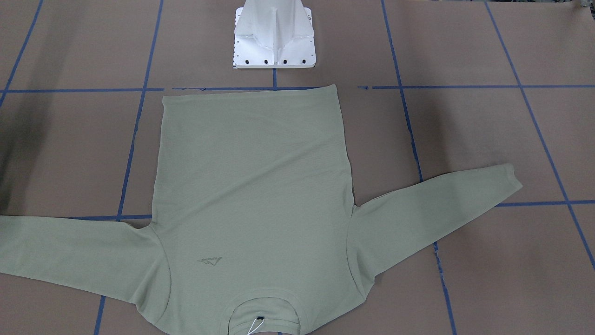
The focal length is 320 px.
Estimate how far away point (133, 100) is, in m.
0.961
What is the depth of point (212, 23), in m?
1.106
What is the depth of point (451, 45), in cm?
111.2
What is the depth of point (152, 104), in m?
0.956
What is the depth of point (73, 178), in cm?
84.6
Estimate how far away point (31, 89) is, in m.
0.961
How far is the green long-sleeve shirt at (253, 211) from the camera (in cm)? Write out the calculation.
Physical size ≈ 50.7 cm
Endpoints: (153, 211), (353, 211)
Size in pixels = 353 - 153 = 200 px
Distance from the camera = focal length × physical size / size in pixels = 320 × 50.7 / 200 = 81.1 cm
